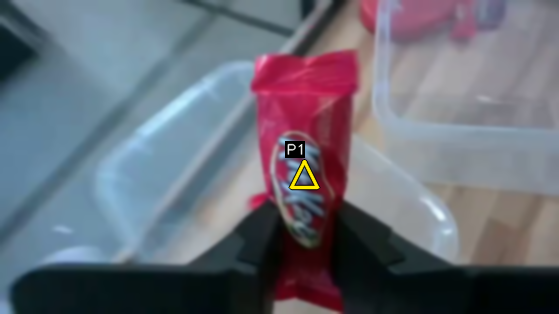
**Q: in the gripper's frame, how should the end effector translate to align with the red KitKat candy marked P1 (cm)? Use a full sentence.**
You point straight at the red KitKat candy marked P1 after moving 0.3 centimeters left and 2.3 centimeters up.

